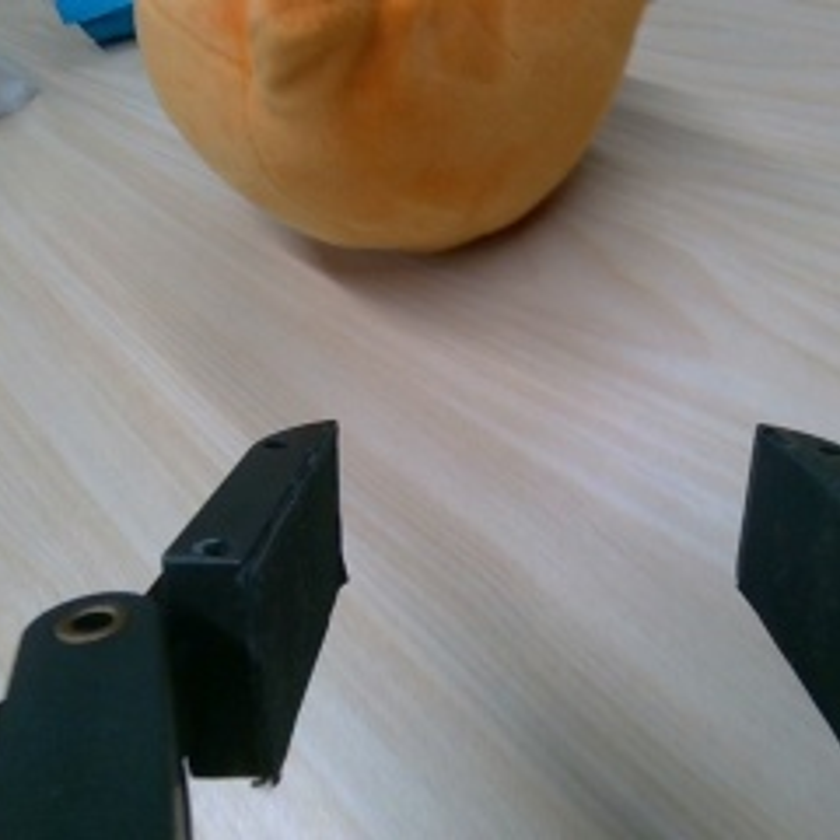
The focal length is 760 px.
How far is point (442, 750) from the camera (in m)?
0.146
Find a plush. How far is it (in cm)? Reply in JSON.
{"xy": [393, 106], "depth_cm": 17.0}
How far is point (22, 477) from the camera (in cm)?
21.4
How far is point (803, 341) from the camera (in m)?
0.188
